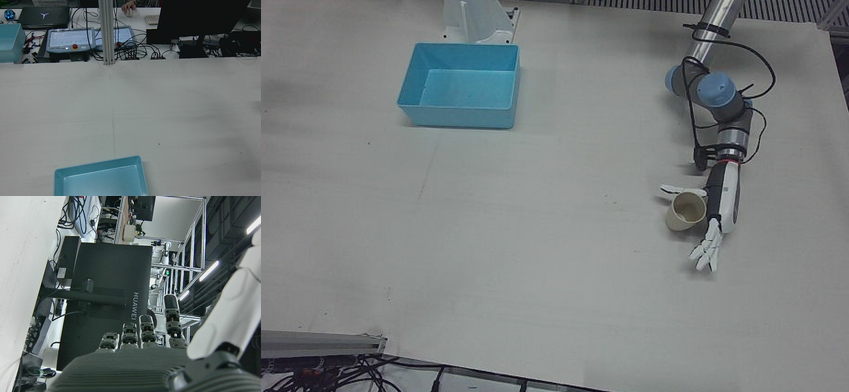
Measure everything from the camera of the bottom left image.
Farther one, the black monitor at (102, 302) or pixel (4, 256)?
the black monitor at (102, 302)

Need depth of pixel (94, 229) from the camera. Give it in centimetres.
~128.6 centimetres

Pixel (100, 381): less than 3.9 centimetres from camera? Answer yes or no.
no

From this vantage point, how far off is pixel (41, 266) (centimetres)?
~56.2 centimetres

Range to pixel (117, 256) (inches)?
~31.3 inches

